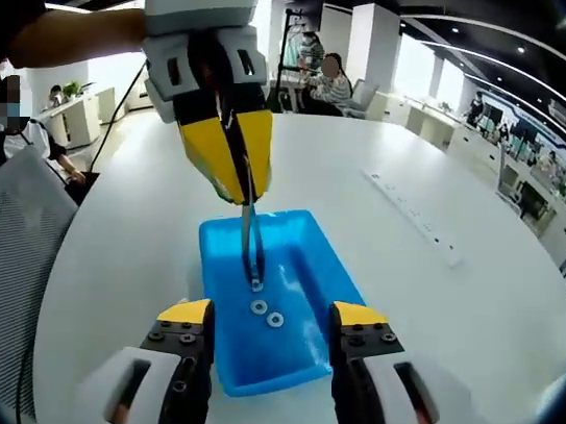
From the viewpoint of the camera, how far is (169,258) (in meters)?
0.232

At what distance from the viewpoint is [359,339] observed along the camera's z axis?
7.2 centimetres

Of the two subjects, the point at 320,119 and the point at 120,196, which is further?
the point at 320,119

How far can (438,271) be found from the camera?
0.838 feet

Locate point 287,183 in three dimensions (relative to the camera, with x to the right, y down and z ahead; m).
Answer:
(0.007, -0.050, 0.388)

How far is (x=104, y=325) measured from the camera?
14.7cm

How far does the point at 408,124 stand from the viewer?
8.246 feet

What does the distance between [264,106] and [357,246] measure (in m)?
0.230

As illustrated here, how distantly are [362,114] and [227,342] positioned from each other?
2.366 metres

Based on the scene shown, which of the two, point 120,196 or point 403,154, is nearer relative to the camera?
point 120,196

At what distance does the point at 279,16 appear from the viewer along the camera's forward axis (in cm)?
274.2

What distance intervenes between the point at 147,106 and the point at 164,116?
15.082 ft

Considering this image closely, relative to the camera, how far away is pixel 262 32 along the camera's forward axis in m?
2.880

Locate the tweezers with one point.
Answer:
(250, 232)

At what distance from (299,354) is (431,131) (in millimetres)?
3278

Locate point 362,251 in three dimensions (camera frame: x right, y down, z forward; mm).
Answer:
(106, 53, 278)

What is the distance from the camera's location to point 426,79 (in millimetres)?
3571

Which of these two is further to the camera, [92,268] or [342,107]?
[342,107]
